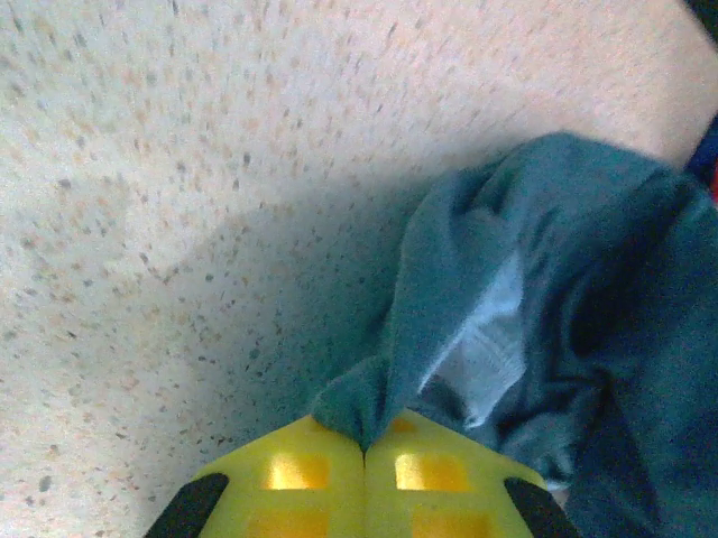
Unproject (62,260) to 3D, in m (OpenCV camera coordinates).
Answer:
(-0.104, -0.003, 0.151)

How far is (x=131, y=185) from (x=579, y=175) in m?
0.230

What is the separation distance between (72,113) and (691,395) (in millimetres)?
307

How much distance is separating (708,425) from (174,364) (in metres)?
0.255

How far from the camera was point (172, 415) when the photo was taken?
0.174m

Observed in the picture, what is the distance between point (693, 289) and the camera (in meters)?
0.242

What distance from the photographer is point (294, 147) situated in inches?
7.63

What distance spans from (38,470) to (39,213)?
90mm

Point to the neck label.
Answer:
[488,348]

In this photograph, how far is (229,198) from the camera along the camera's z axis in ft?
0.591

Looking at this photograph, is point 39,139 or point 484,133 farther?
point 484,133

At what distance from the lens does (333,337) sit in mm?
212

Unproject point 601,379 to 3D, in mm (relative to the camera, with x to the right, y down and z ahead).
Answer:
(148, 68, 265)

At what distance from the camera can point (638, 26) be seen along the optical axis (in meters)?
0.336

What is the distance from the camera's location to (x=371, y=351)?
0.222 m

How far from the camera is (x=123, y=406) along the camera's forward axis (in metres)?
0.165

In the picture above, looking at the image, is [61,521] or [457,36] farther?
[457,36]

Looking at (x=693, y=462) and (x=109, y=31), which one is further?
(x=693, y=462)
